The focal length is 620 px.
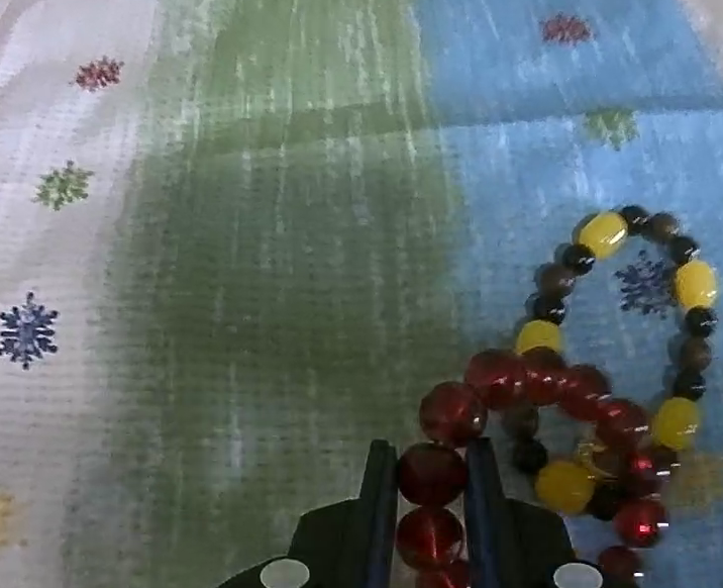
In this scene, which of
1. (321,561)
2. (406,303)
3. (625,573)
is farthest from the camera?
(406,303)

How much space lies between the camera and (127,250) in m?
0.182

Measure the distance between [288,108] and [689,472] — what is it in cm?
16.9

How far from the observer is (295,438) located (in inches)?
6.03

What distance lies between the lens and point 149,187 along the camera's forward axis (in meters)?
0.194

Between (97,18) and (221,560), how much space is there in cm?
22.6

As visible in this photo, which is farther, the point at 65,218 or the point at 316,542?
the point at 65,218

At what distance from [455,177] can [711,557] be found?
13.3 cm

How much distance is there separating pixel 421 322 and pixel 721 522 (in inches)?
3.87

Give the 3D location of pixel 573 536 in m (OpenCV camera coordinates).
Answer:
(0.051, 0.060, 0.137)

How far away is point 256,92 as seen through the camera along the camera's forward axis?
0.211 meters

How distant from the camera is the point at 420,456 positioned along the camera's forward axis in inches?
4.52

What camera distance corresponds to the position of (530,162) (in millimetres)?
189

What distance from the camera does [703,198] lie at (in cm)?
17.8

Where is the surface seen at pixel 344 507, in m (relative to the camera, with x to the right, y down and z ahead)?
(-0.003, 0.034, 0.096)

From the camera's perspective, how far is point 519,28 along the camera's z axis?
219mm

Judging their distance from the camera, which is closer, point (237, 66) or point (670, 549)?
point (670, 549)

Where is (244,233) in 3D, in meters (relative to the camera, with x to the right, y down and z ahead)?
(-0.035, -0.018, 0.184)

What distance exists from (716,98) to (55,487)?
0.252 m

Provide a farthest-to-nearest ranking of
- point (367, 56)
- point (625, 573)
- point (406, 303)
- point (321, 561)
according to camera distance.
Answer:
1. point (367, 56)
2. point (406, 303)
3. point (625, 573)
4. point (321, 561)

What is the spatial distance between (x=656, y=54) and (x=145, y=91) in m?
0.196

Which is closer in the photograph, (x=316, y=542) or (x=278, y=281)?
(x=316, y=542)

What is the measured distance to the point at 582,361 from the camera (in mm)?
158
